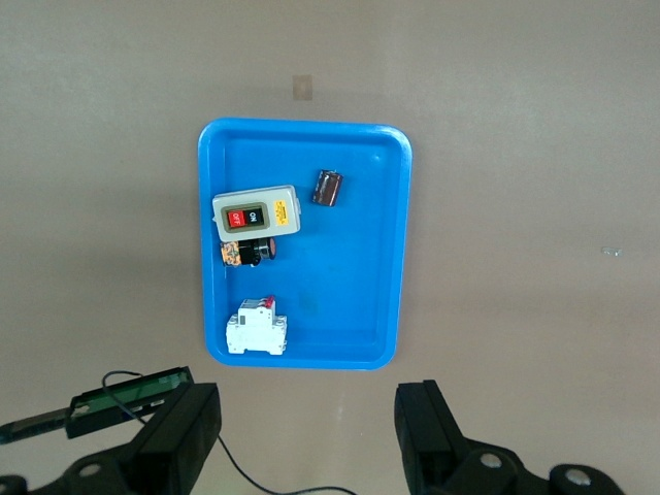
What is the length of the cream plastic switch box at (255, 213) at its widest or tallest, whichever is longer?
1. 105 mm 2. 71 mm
1
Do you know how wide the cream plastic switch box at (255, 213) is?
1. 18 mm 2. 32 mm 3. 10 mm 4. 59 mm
4
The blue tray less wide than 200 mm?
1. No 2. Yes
1
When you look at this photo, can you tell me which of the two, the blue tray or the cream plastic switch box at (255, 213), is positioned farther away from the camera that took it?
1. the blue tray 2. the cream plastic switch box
1
